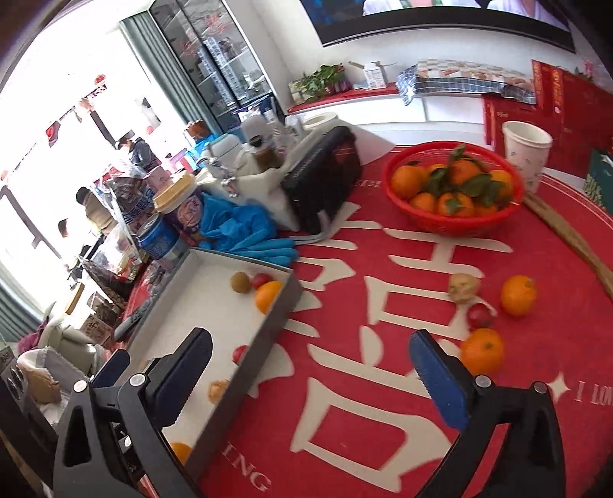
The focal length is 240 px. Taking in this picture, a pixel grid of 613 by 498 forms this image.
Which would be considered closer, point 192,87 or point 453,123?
point 453,123

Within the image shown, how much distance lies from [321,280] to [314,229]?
7.0 cm

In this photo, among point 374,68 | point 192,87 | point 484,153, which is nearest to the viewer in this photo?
point 484,153

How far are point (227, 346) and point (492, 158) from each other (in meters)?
0.398

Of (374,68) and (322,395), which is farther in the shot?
(374,68)

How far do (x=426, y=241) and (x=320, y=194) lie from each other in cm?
13.5

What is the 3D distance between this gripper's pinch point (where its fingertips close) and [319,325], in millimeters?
100

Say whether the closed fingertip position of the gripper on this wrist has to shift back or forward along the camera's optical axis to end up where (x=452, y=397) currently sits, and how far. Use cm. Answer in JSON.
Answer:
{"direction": "back", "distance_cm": 6.8}

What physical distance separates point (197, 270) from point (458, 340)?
368 millimetres

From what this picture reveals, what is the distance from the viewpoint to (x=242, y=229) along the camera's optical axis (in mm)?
314

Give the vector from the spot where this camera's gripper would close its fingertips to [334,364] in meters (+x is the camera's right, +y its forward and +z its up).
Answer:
(0.022, 0.064, -0.054)

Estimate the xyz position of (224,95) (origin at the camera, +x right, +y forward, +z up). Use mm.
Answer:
(-837, 1810, 1643)

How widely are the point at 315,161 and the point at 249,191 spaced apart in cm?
9.1

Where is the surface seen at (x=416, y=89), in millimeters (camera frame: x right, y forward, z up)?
(612, 976, 983)

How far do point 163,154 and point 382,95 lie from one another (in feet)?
8.490

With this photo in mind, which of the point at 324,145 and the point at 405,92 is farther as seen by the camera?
the point at 405,92

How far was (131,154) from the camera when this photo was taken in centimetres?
209.6

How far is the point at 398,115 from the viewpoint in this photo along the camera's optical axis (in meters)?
1.258

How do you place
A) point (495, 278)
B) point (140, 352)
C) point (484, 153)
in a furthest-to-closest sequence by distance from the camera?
point (140, 352), point (484, 153), point (495, 278)

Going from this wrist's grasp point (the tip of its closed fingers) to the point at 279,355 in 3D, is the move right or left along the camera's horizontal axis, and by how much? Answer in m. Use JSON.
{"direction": "left", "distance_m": 0.030}

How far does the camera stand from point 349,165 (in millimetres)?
325

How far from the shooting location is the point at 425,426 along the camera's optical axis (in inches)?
5.08

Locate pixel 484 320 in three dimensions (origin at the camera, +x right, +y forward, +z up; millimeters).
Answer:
(138, 144, -46)

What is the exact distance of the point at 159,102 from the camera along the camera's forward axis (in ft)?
5.812

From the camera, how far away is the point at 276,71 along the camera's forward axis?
58.43 inches

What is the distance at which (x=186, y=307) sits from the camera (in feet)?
1.020

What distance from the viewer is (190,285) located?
340mm
